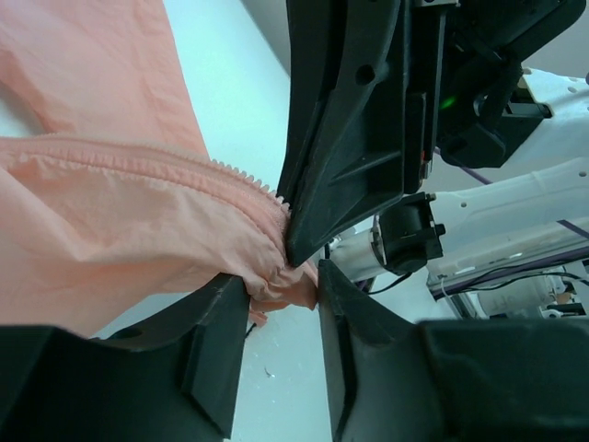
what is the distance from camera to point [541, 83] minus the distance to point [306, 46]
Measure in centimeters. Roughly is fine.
Roughly 11 centimeters farther from the camera.
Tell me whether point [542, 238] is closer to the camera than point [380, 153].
No.
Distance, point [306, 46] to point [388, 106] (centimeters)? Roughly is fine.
About 5 centimeters.
